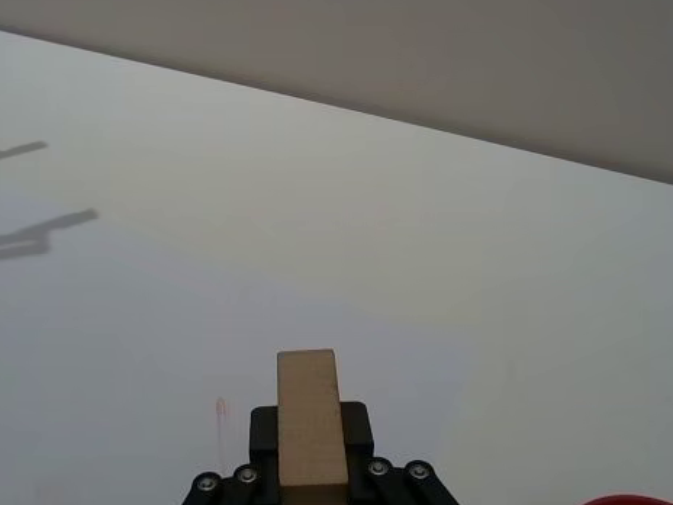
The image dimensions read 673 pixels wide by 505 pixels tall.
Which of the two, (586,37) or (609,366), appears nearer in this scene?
(609,366)

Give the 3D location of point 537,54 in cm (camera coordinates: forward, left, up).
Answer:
(34.9, -11.8, 11.7)

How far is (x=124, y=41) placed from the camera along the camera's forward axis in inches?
17.75

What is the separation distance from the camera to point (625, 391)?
225 mm

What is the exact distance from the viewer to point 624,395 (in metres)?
0.224

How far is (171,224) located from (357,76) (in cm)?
18.3

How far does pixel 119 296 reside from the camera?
0.244m

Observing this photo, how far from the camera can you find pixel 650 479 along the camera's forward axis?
20.0 centimetres

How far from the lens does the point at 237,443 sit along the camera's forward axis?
0.650ft

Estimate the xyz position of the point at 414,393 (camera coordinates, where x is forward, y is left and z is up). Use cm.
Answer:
(21.8, -2.9, -5.4)

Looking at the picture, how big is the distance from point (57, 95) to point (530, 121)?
1.039ft

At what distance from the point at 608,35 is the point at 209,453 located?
1.002 feet

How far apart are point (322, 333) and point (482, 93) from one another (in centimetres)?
21.4

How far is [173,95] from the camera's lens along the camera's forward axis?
15.61 inches

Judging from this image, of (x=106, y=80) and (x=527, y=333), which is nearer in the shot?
(x=527, y=333)

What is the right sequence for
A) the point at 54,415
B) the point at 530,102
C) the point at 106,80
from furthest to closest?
the point at 106,80 → the point at 530,102 → the point at 54,415

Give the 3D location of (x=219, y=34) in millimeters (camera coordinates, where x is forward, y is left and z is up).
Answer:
(417, 86, 159)

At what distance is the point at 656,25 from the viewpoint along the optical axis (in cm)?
32.1

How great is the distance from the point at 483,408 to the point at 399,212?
119 mm

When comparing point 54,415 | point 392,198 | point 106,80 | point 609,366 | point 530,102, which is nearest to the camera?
point 54,415

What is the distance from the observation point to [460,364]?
0.752 ft

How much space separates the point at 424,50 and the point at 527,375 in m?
0.228
